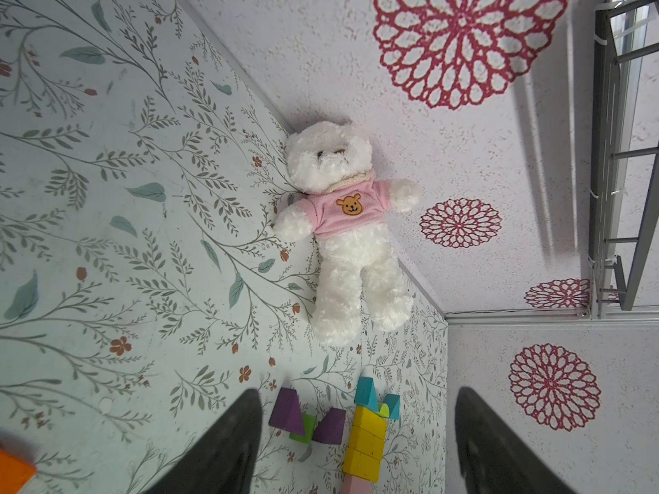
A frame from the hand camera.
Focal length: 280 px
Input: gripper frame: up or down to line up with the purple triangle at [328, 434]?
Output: Down
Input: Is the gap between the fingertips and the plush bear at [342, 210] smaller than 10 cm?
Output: No
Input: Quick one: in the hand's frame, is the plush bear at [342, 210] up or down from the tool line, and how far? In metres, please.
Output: Down: 0.050 m
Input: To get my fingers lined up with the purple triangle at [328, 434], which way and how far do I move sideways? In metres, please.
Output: Left: 0.047 m
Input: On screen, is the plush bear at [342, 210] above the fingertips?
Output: Yes
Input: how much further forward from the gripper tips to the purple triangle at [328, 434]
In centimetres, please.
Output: About 16.6 cm
